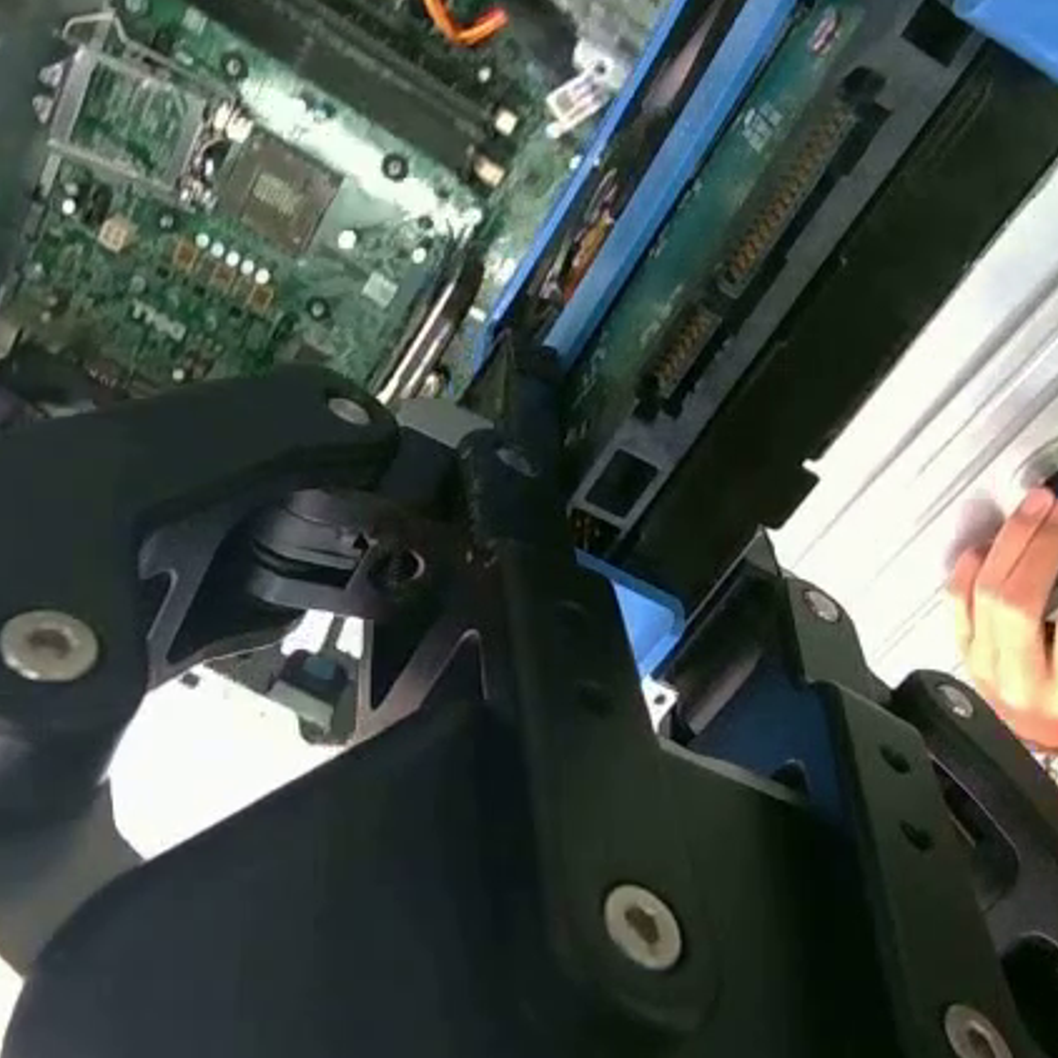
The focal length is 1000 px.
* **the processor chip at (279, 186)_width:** 4.3 cm
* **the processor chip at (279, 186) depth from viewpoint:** 42.6 cm
